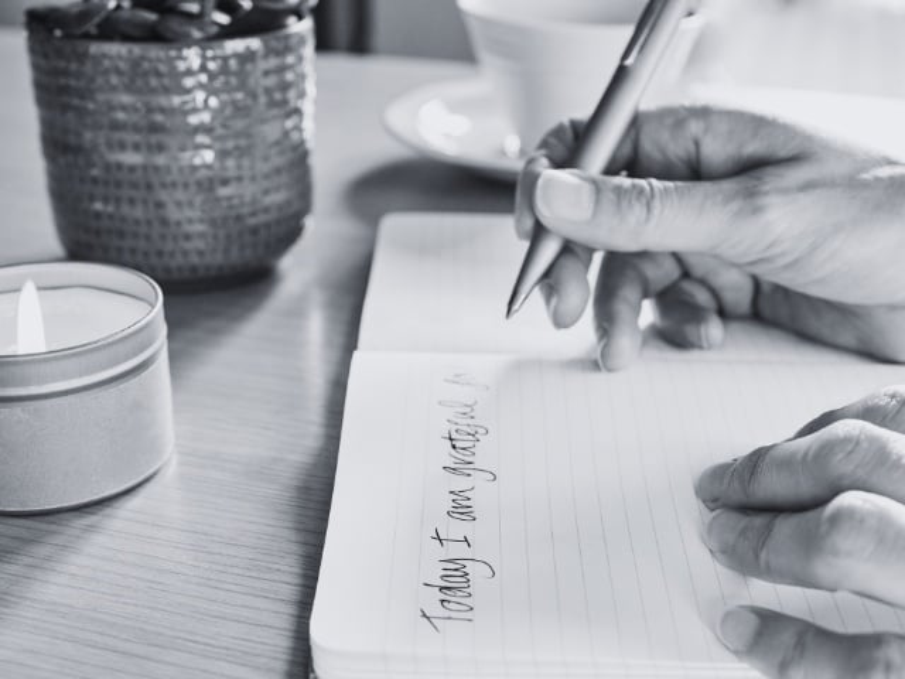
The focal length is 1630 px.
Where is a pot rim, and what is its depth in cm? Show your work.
Pixel: (167, 45)
Opposite edges: (28, 37), (311, 26)
Apparent span = √((311 − 28)² + (37 − 26)²) = 283 px
Physical span ≈ 10.0 cm
Distance = focal length × physical span / apparent span = 1630 × 10.0 / 283 = 57.6 cm
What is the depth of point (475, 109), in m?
0.78
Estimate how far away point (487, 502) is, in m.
0.46
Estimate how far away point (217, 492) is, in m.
0.47
